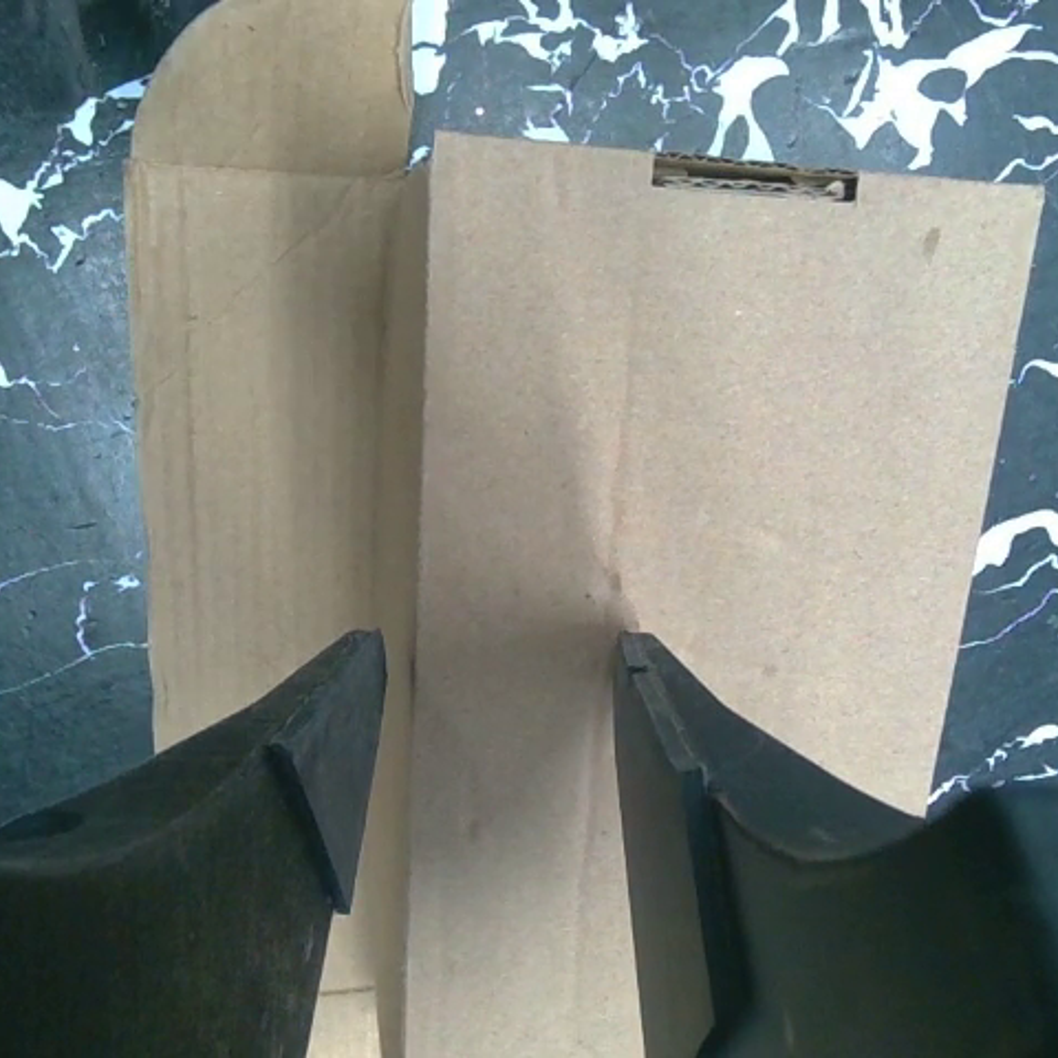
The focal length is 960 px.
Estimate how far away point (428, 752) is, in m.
0.150
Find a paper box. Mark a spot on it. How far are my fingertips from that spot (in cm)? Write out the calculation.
Where the fingertips would meet: pixel (491, 652), depth ≈ 14.9 cm
Paper box: pixel (569, 391), depth ≈ 13.8 cm
Forward = object depth − fingertip depth = 13.8 − 14.9 = -1.1 cm
Right of the fingertips ≈ 1.2 cm
Down from the fingertips ≈ -3.9 cm
Straight-line distance = √(forward² + right² + down²) = √((-1.1)² + 1.2² + (-3.9)²) = 4.2 cm
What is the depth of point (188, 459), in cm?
18.2
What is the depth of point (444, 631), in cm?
14.5
